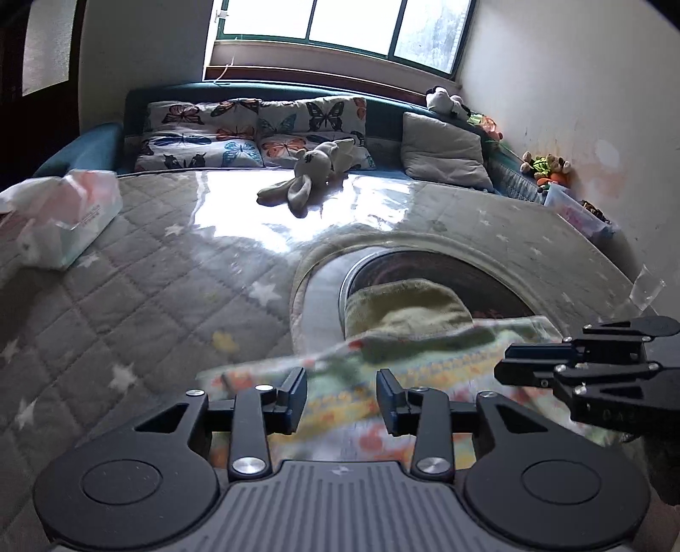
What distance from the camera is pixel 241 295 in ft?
0.815

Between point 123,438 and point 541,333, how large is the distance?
1.082 feet

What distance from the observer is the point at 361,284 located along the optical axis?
0.958ft

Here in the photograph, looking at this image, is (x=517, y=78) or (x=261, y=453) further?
(x=517, y=78)

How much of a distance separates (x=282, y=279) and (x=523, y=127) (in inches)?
92.87

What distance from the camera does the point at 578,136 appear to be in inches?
53.34

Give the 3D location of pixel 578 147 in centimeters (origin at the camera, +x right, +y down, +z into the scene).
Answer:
(147.6, -95.0, 138.2)

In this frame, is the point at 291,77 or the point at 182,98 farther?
the point at 291,77

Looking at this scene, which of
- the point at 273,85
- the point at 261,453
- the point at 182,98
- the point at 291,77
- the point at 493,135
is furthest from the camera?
the point at 493,135

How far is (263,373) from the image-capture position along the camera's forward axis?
179mm

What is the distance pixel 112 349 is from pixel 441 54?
10.290ft

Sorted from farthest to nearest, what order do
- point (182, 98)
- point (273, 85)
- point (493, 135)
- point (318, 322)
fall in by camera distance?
point (493, 135) → point (273, 85) → point (182, 98) → point (318, 322)

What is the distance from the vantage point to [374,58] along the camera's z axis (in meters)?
1.922

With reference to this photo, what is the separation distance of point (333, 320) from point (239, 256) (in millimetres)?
113

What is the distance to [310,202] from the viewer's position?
396mm

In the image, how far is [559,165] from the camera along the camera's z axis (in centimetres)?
148.8

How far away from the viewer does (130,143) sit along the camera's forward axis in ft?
3.870

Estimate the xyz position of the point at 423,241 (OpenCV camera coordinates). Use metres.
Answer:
(0.102, -0.072, 0.381)

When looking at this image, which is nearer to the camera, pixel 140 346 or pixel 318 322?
pixel 140 346

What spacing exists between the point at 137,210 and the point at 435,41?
9.695ft

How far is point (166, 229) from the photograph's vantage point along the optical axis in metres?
0.296

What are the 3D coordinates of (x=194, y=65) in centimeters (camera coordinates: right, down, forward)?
(-79.4, -126.1, 121.4)

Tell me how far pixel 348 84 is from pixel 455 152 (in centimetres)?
83.0
